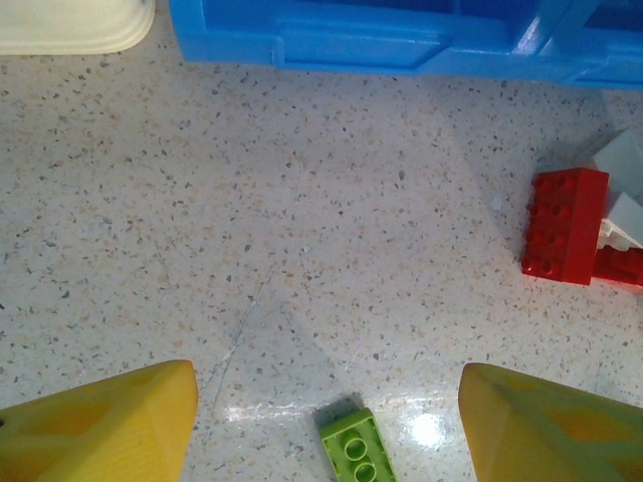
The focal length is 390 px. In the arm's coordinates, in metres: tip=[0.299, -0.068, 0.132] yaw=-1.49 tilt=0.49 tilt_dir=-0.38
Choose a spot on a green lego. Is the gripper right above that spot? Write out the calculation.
Green lego: pixel (354, 444)
Where the gripper would land: (276, 295)
Offset right in the picture: about 0.042 m
Offset up in the picture: about -0.084 m
Picture right, in the arm's axes = (cos(yaw), sin(yaw)) = (cos(-1.49), sin(-1.49)) = (0.081, -0.997)
Picture up, in the arm's axes = (-sin(yaw), cos(yaw)) = (0.997, 0.081)
Move = offset right * picture right + offset up * picture up = 0.042 * (0.081, -0.997) + (-0.084) * (0.997, 0.081) = (-0.080, -0.049) m
New position = tip + move = (0.299, -0.068) + (-0.080, -0.049) = (0.219, -0.117) m
Length of the move = sqrt((-0.080)^2 + (-0.049)^2) = 0.094 m
Lined up (within 0.02 m)? 0.094 >= 0.02, so no
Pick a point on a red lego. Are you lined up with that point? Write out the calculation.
Red lego: pixel (566, 211)
Where the gripper would land: (276, 295)
Offset right in the picture: about 0.155 m
Offset up in the picture: about 0.047 m
Picture right, in the arm's axes = (cos(yaw), sin(yaw)) = (cos(-1.49), sin(-1.49)) = (0.081, -0.997)
Picture up, in the arm's axes = (-sin(yaw), cos(yaw)) = (0.997, 0.081)
Move = offset right * picture right + offset up * picture up = 0.155 * (0.081, -0.997) + 0.047 * (0.997, 0.081) = (0.059, -0.151) m
New position = tip + move = (0.299, -0.068) + (0.059, -0.151) = (0.358, -0.219) m
Length of the move = sqrt(0.059^2 + (-0.151)^2) = 0.162 m
Lined up (within 0.02 m)? 0.162 >= 0.02, so no
